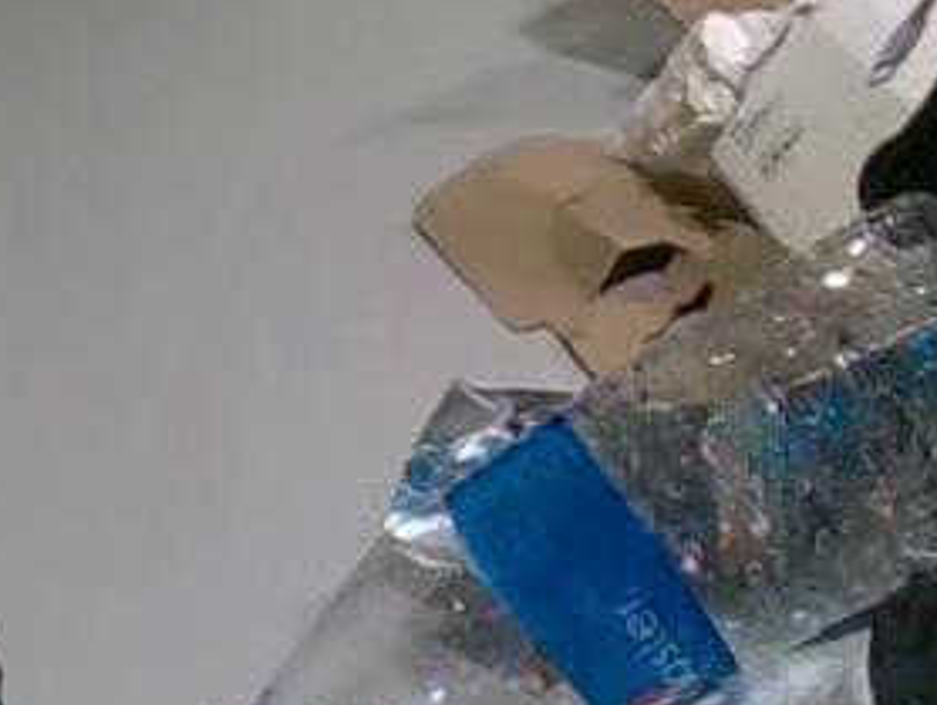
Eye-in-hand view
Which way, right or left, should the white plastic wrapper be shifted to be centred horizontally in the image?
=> left
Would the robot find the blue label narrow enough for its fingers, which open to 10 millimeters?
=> no
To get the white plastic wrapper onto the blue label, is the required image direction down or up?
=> down
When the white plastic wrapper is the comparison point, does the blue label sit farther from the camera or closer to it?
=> closer
